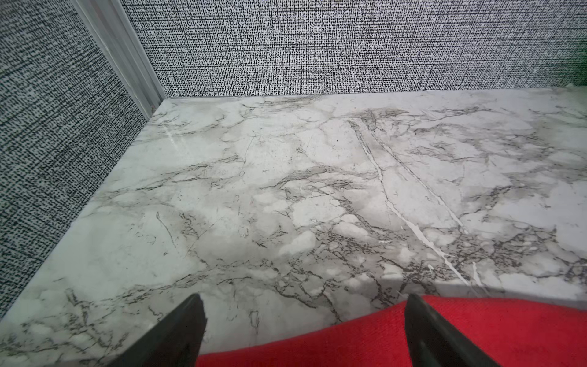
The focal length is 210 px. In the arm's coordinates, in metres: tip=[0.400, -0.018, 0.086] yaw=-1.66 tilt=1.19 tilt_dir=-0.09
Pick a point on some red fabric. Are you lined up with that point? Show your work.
Red fabric: pixel (349, 336)
Where the gripper would land if lowered straight down: (300, 333)
Gap right in the image ≈ 0.031 m
Gap up in the image ≈ -0.006 m
Image right, in the arm's axes = (cos(yaw), sin(yaw)) = (cos(-1.66), sin(-1.66)) = (-0.089, -0.996)
Image up, in the arm's axes = (-sin(yaw), cos(yaw)) = (0.996, -0.089)
Move = gap right × image right + gap up × image up = 0.031 × (-0.089, -0.996) + (-0.006) × (0.996, -0.089) = (-0.009, -0.030) m
Goal = tip + move = (0.400, -0.018) + (-0.009, -0.030) = (0.391, -0.048) m
Length of the move = √((-0.009)² + (-0.030)²) = 0.031 m
Lined up (within 0.02 m)? 0.031 ≥ 0.02, so no
